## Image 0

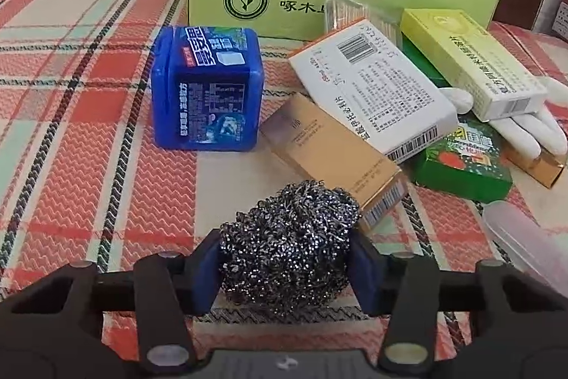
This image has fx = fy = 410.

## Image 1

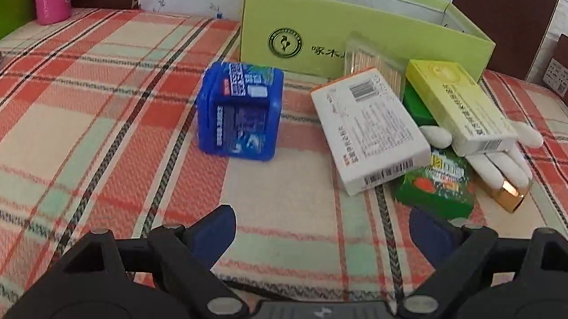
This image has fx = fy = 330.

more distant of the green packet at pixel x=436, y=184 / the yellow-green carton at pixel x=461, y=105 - the yellow-green carton
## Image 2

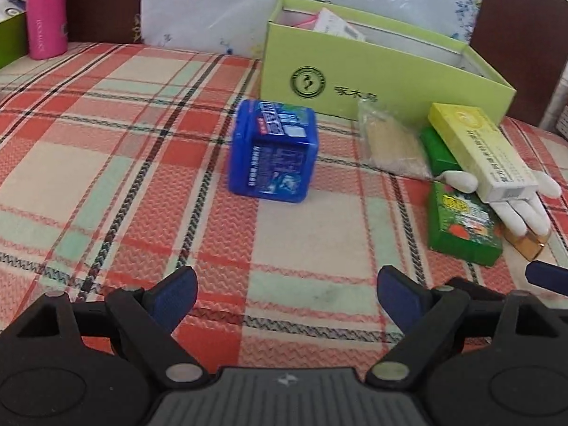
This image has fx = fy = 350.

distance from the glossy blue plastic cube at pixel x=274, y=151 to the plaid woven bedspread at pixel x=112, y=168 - 12.8 cm
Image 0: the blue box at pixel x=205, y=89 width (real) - 5.6 cm
